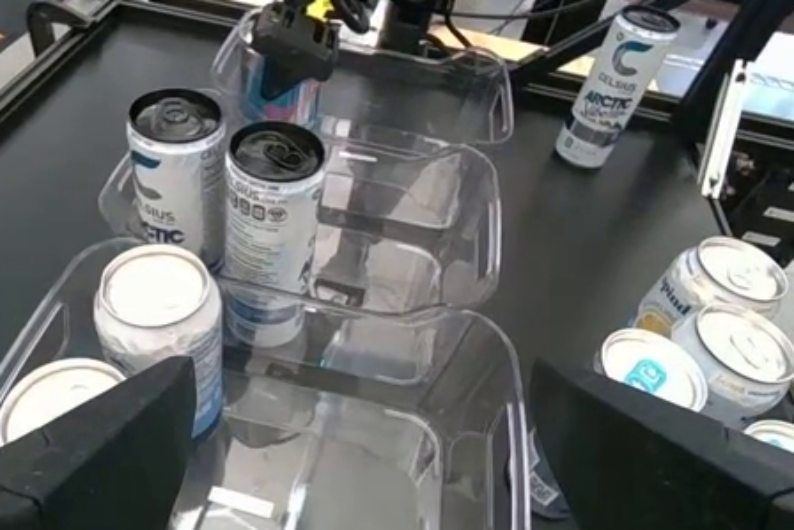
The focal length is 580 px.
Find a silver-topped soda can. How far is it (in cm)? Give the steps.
Pixel: (160, 296)
Endpoints: (102, 342), (221, 340)
Apparent size = √((221 - 102)² + (342 - 340)²) = 119 px
Real size ≈ 6.0 cm
Distance = focal length × real size / apparent size = 580 × 6.0 / 119 = 29.2 cm
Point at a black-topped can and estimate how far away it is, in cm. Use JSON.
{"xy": [277, 153], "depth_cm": 31.7}
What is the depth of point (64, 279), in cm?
31.6
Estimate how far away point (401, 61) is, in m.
0.669
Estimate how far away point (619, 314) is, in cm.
48.9
